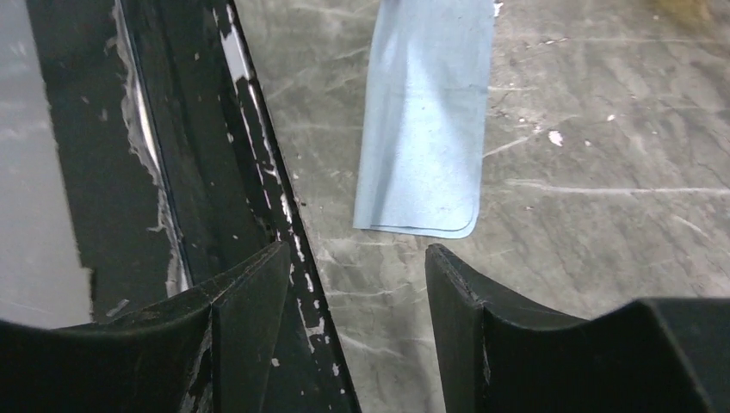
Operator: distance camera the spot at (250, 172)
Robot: 197 millimetres
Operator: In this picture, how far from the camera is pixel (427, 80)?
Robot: 195 millimetres
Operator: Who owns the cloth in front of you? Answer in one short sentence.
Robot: I can't tell who owns the cloth from this photo.
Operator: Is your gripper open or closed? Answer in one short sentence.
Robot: My gripper is open.
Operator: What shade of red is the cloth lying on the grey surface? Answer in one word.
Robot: Blue
